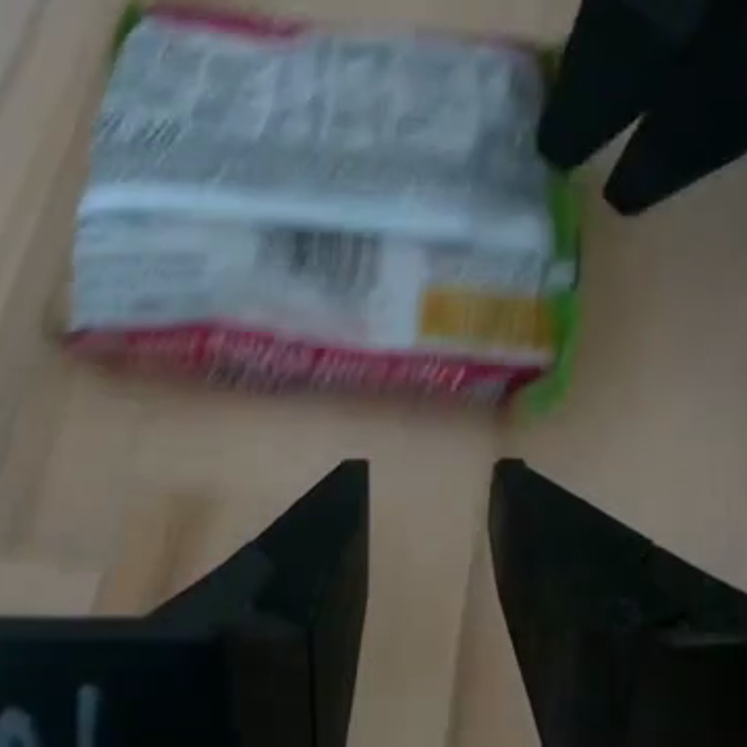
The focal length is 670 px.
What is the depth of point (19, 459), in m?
0.17
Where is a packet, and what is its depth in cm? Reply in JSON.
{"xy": [322, 218], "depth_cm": 15.7}
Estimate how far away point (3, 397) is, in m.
0.17
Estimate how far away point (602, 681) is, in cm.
6.7
